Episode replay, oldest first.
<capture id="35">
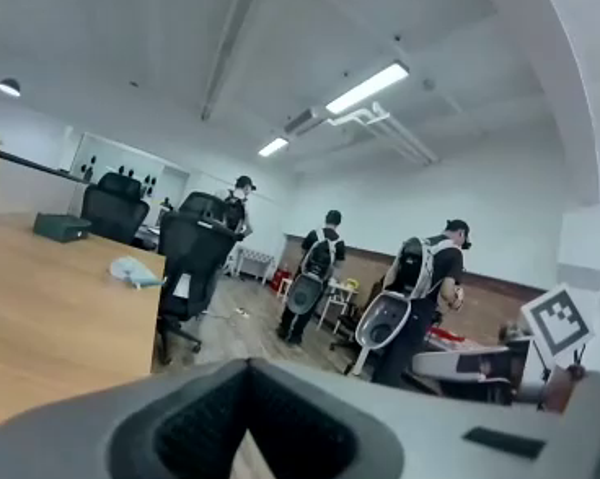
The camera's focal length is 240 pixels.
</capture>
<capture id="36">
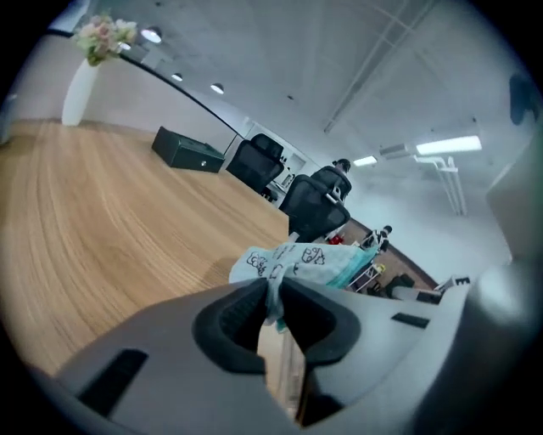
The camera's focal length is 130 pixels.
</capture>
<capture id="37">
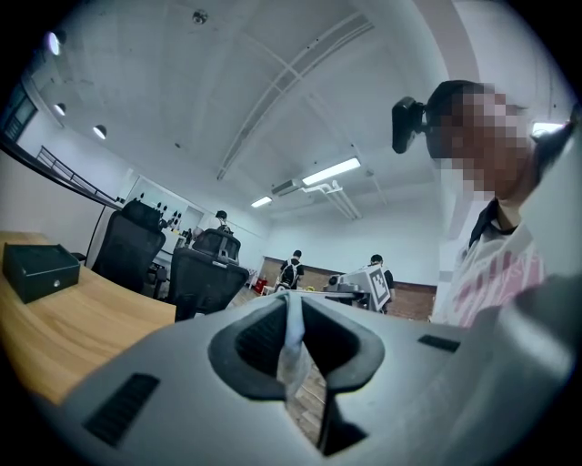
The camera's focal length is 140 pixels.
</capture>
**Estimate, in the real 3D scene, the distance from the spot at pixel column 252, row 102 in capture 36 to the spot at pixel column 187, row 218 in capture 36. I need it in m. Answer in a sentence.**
The distance of the spot at pixel column 252, row 102 in capture 36 from the spot at pixel column 187, row 218 in capture 36 is about 6.02 m.

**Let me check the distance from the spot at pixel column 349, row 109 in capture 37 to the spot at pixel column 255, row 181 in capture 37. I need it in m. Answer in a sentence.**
distance from the spot at pixel column 349, row 109 in capture 37 to the spot at pixel column 255, row 181 in capture 37 is roughly 3.34 m

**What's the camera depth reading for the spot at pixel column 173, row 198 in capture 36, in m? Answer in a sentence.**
The image puts the spot at pixel column 173, row 198 in capture 36 at a depth of 0.21 m.

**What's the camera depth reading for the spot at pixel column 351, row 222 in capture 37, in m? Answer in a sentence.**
The spot at pixel column 351, row 222 in capture 37 sits 3.20 m from the camera.

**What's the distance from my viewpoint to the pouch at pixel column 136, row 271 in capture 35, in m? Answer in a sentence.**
From where the picture was taken, the pouch at pixel column 136, row 271 in capture 35 is about 0.60 m away.

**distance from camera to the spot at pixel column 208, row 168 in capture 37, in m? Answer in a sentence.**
The spot at pixel column 208, row 168 in capture 37 appears at a camera distance of 4.23 m.

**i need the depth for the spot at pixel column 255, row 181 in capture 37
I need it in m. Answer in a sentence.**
The distance between the camera and the spot at pixel column 255, row 181 in capture 37 comes out to 4.19 m.

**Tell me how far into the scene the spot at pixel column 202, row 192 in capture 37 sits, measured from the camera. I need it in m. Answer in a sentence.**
From the look of it, the spot at pixel column 202, row 192 in capture 37 is 4.20 m from the camera.

